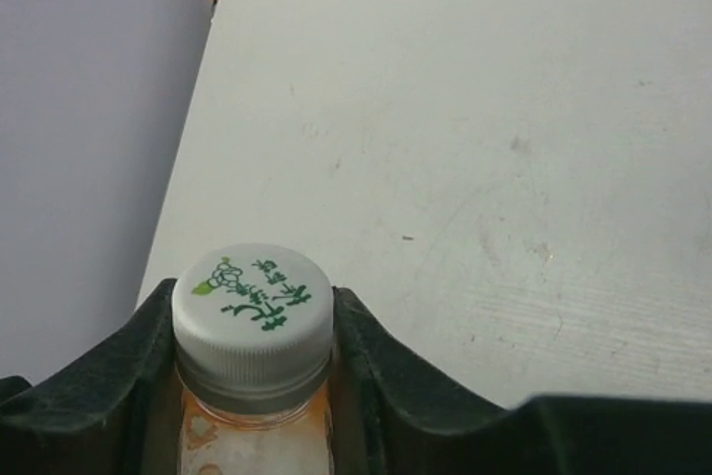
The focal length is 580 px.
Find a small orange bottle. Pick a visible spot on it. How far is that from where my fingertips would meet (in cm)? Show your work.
Where the fingertips would meet: at (261, 297), depth ≈ 14.9 cm
Small orange bottle: at (254, 322), depth ≈ 10.8 cm
Ahead = object depth − fingertip depth = 10.8 − 14.9 = -4.1 cm
Right of the fingertips ≈ 0.0 cm
Down from the fingertips ≈ -0.1 cm
Distance = √(ahead² + right² + down²) = √((-4.1)² + 0.0² + (-0.1)²) = 4.1 cm
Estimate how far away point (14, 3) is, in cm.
71.5
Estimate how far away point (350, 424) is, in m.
0.111
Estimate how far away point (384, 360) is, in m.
0.094
